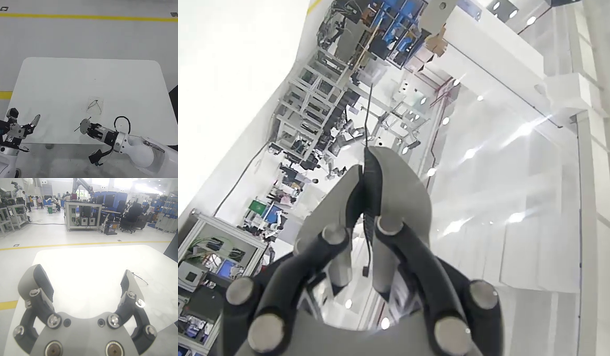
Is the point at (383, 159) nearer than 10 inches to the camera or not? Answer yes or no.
yes
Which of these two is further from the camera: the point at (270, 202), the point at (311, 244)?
the point at (270, 202)
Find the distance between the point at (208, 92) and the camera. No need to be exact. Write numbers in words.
thirteen inches
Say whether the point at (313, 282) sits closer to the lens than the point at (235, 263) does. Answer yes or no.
yes
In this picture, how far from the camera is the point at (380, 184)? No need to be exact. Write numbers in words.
four inches
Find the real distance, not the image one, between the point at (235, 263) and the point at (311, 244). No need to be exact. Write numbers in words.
one hundred thirty-nine inches
